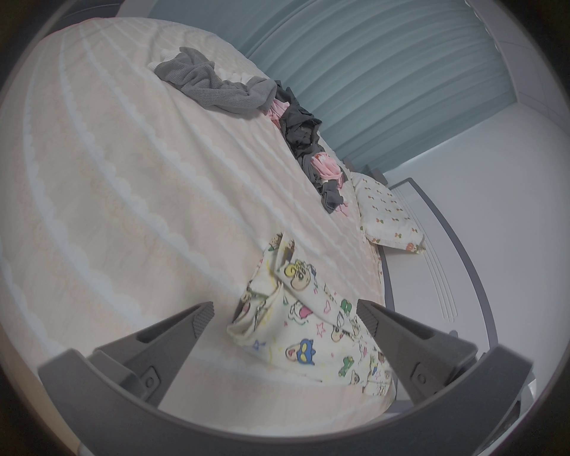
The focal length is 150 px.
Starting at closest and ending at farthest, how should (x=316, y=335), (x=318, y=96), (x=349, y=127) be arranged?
(x=316, y=335) < (x=318, y=96) < (x=349, y=127)

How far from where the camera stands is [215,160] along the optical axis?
0.211 meters

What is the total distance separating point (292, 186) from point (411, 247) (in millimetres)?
752

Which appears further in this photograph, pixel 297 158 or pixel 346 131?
pixel 346 131

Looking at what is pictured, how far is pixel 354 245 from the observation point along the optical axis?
518 millimetres

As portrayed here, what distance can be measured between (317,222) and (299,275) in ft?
0.711

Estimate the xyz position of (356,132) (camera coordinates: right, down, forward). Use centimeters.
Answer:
(66.2, -88.1, 119.7)

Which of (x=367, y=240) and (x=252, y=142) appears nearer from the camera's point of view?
(x=252, y=142)

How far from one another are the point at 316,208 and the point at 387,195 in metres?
0.889

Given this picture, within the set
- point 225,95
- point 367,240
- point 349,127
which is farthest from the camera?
point 349,127

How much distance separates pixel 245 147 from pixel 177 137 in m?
0.134

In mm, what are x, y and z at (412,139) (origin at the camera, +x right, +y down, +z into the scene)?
(1232, -849, 1081)

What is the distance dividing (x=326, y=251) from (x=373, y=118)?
1425mm

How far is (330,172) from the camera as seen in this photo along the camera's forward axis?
0.428 m

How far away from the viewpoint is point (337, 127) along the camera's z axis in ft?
3.926

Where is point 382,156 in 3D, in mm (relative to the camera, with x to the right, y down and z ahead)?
(997, -724, 1311)

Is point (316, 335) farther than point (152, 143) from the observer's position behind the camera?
Yes

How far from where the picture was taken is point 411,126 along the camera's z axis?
3.283 feet

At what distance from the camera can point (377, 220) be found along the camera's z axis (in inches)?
27.25

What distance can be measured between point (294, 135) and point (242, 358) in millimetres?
509

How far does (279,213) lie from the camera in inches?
10.87

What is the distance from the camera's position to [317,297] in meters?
0.197

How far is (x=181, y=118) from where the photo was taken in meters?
0.181
